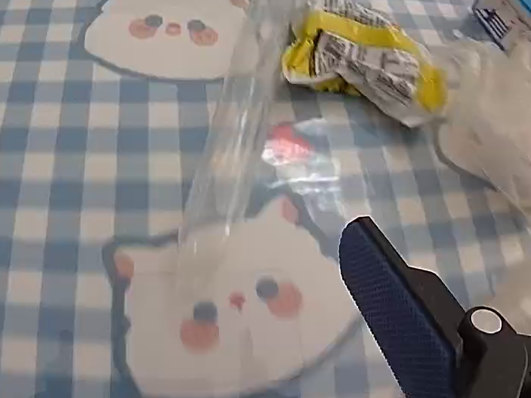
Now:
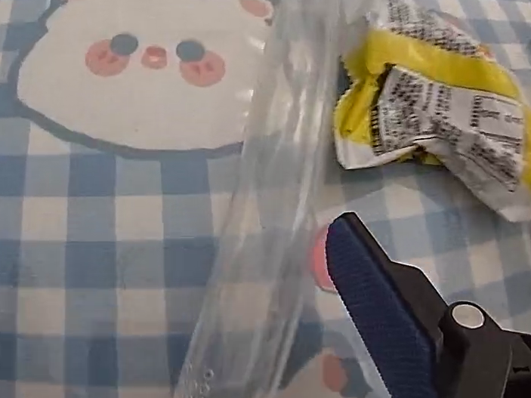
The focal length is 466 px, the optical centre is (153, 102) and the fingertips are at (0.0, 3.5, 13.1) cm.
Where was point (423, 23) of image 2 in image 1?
[347, 7]
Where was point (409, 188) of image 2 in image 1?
[338, 108]
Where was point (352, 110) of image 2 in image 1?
[295, 56]
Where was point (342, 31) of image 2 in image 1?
[292, 13]
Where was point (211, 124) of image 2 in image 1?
[208, 65]
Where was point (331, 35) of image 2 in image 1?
[286, 17]
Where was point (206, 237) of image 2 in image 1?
[205, 127]
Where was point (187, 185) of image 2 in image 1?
[193, 98]
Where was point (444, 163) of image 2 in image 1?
[361, 92]
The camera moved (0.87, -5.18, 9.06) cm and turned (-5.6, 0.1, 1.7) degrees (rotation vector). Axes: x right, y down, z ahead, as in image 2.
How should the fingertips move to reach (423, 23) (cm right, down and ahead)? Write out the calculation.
Same point in image 1: (347, 7)
Lens distortion: too large to triangulate
Depth ≈ 14.9 cm
Right of the camera ≈ 9.9 cm
Down from the camera ≈ -2.9 cm
Offset = (right, down, depth) − fingertips = (9.9, -2.9, 14.9) − (0.0, 3.5, 13.1) = (9.9, -6.4, 1.8) cm
Is that point where the fingertips would close? no
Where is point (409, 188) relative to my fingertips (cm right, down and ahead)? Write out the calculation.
Same point in image 1: (338, 108)
Lens distortion: too large to triangulate
Depth ≈ 14.1 cm
Right of the camera ≈ 8.8 cm
Down from the camera ≈ 3.0 cm
Offset = (right, down, depth) − fingertips = (8.8, 3.0, 14.1) − (0.0, 3.5, 13.1) = (8.8, -0.5, 1.0) cm
Is that point where the fingertips would close? no
